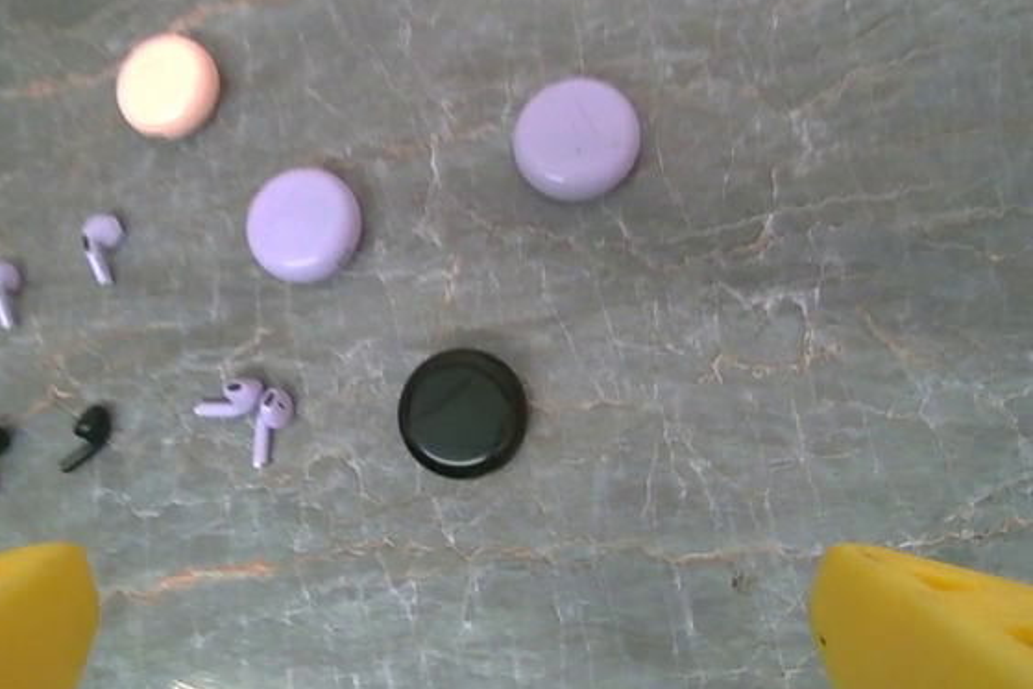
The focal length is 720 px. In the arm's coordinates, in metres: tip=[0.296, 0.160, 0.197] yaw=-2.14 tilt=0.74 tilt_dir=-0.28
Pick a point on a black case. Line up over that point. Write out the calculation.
Black case: at (462, 414)
Spot straight below the gripper: (574, 518)
Offset right in the picture ≈ -0.037 m
Offset up in the picture ≈ 0.037 m
Picture right, in the arm's axes = (cos(yaw), sin(yaw)) = (cos(-2.14), sin(-2.14)) = (-0.539, -0.842)
Picture up, in the arm's axes = (-sin(yaw), cos(yaw)) = (0.842, -0.539)
Move = offset right * picture right + offset up * picture up = -0.037 * (-0.539, -0.842) + 0.037 * (0.842, -0.539) = (0.051, 0.011) m
New position = tip + move = (0.296, 0.160) + (0.051, 0.011) = (0.347, 0.171) m
Distance to move = sqrt(0.051^2 + 0.011^2) = 0.052 m
Lined up to begin with (within 0.02 m)? 0.052 >= 0.02, so no
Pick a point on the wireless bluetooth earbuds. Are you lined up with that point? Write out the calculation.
Wireless bluetooth earbuds: at (100, 242)
Spot straight below the gripper: (574, 518)
Offset right in the picture ≈ -0.211 m
Offset up in the picture ≈ 0.120 m
Picture right, in the arm's axes = (cos(yaw), sin(yaw)) = (cos(-2.14), sin(-2.14)) = (-0.539, -0.842)
Picture up, in the arm's axes = (-sin(yaw), cos(yaw)) = (0.842, -0.539)
Move = offset right * picture right + offset up * picture up = -0.211 * (-0.539, -0.842) + 0.120 * (0.842, -0.539) = (0.215, 0.113) m
New position = tip + move = (0.296, 0.160) + (0.215, 0.113) = (0.511, 0.273) m
Distance to move = sqrt(0.215^2 + 0.113^2) = 0.243 m
Lined up (within 0.02 m)? 0.243 >= 0.02, so no
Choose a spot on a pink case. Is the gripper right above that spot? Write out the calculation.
Pink case: at (169, 87)
Spot straight below the gripper: (574, 518)
Offset right in the picture ≈ -0.174 m
Offset up in the picture ≈ 0.189 m
Picture right, in the arm's axes = (cos(yaw), sin(yaw)) = (cos(-2.14), sin(-2.14)) = (-0.539, -0.842)
Picture up, in the arm's axes = (-sin(yaw), cos(yaw)) = (0.842, -0.539)
Move = offset right * picture right + offset up * picture up = -0.174 * (-0.539, -0.842) + 0.189 * (0.842, -0.539) = (0.253, 0.045) m
New position = tip + move = (0.296, 0.160) + (0.253, 0.045) = (0.549, 0.205) m
Distance to move = sqrt(0.253^2 + 0.045^2) = 0.257 m
Lined up (within 0.02 m)? 0.257 >= 0.02, so no
